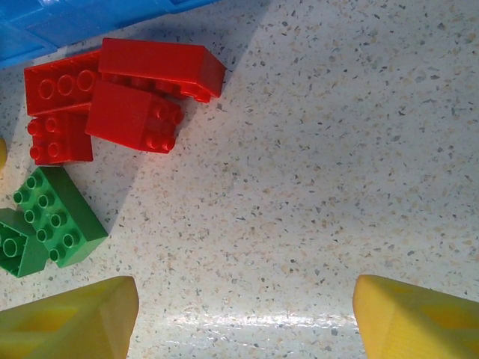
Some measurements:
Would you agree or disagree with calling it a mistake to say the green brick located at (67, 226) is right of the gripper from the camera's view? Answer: agree
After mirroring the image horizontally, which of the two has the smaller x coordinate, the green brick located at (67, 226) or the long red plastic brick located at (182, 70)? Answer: the long red plastic brick
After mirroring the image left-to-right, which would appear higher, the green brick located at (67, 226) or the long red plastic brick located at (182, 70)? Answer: the long red plastic brick
